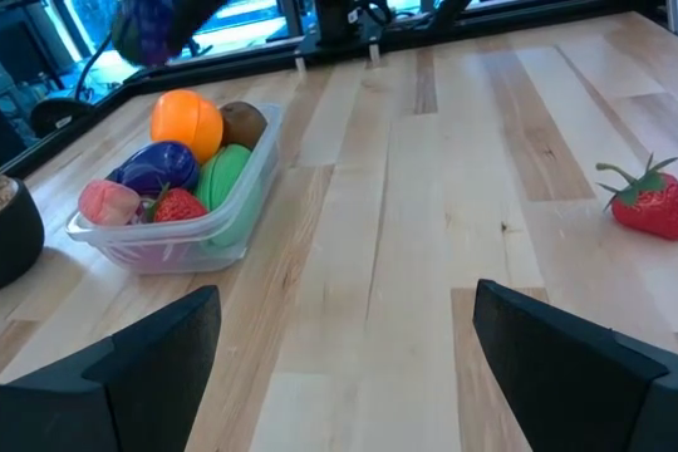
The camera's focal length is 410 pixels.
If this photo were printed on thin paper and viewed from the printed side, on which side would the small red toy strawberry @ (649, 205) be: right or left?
Right.

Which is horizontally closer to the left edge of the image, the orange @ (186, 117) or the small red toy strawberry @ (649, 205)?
The orange.

